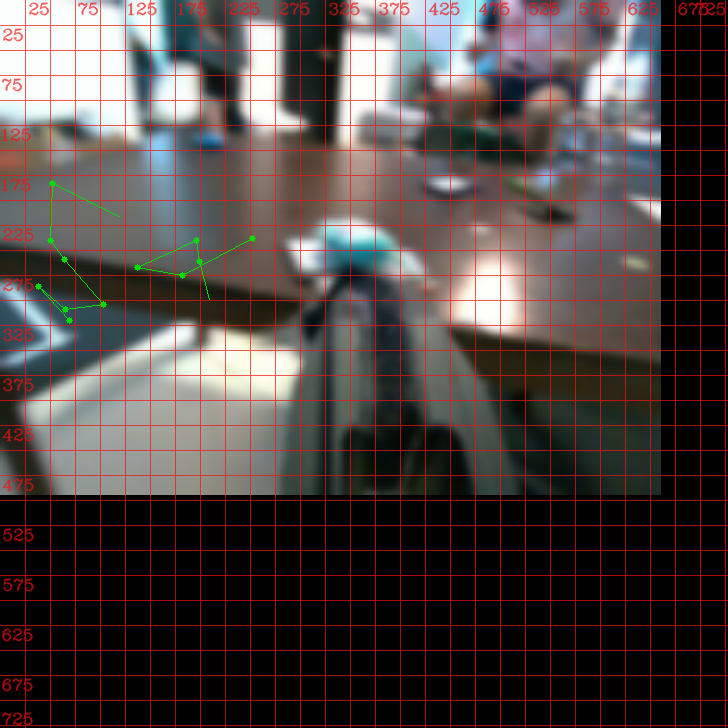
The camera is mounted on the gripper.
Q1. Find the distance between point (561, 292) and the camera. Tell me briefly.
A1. Roughly 44.0 cm from the viewpoint.

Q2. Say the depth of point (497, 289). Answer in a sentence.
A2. The camera is 43.6 cm from point (497, 289).

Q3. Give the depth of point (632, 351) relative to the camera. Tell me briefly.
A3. About 35.1 cm from the camera.

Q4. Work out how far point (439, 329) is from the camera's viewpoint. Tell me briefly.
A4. Somewhere near 8.4 cm.

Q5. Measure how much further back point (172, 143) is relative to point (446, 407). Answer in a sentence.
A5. It's 90.4 cm farther away.

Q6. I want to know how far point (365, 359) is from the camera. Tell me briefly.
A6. Approximately 7.6 cm.

